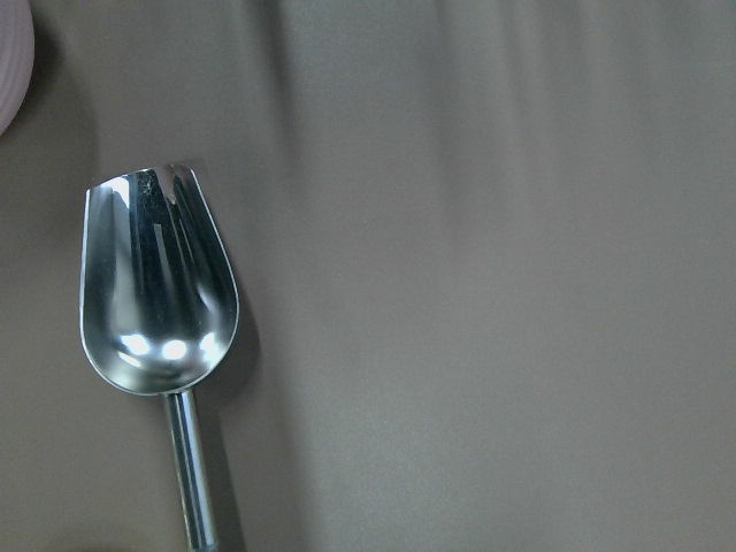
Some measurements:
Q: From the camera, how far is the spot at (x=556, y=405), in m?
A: 0.362 m
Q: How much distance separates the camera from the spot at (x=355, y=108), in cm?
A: 35.5 cm
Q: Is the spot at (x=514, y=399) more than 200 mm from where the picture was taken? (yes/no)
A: Yes
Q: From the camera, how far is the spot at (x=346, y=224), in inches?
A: 14.1 in
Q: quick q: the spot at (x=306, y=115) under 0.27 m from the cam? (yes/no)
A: No
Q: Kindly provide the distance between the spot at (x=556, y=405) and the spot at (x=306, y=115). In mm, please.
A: 258 mm
